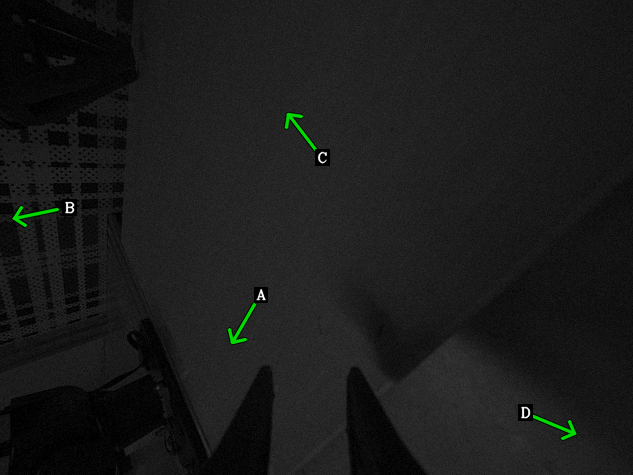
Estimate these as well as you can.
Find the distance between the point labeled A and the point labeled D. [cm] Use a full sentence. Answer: Measured in 3D, the distance from the point labeled A to the point labeled D is 17.7 cm.
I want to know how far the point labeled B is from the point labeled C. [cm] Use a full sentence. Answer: The direct distance between the point labeled B and the point labeled C works out to 52.1 cm.
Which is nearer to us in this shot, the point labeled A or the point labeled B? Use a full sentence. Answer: Measured from the camera, the closer of the point labeled A and the point labeled B is the point labeled A.
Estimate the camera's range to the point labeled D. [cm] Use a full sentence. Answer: The camera is separated from the point labeled D by 9.3 cm.
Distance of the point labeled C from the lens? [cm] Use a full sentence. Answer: The point labeled C appears at a camera distance of 12.3 cm.
